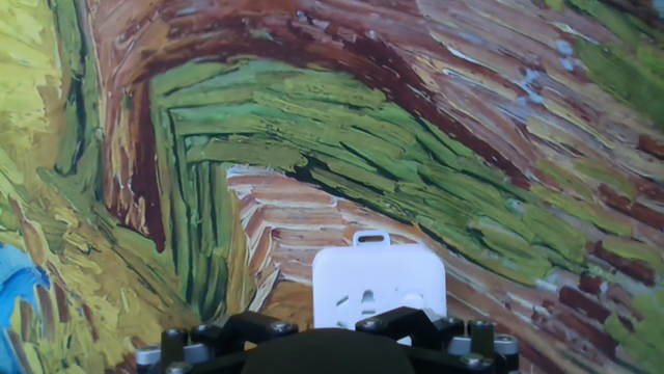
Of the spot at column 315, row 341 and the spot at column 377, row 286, the spot at column 377, row 286 is lower.
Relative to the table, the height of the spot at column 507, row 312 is 0.00 m.
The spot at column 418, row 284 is 0.03 m above the table.
